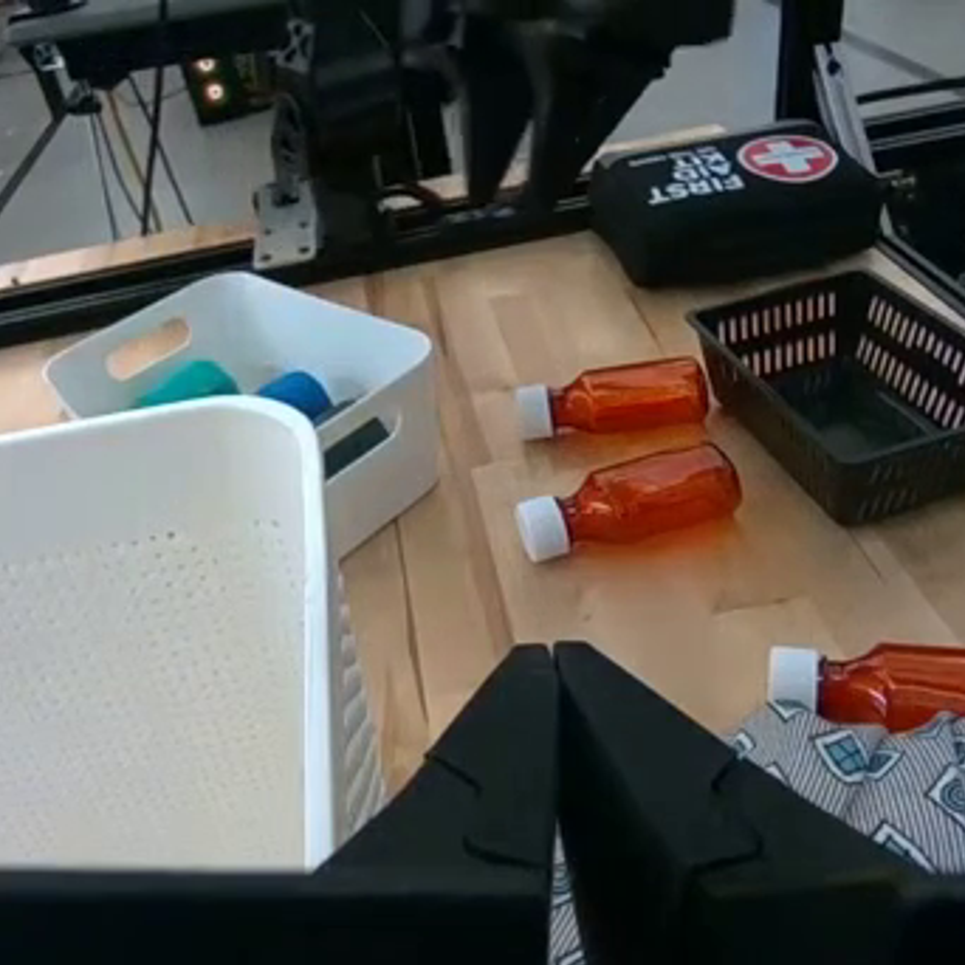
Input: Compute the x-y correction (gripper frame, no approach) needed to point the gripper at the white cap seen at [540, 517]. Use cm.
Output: 2.2 cm right, then 9.4 cm down
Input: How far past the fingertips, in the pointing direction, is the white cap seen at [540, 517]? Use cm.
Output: approx. 31.1 cm
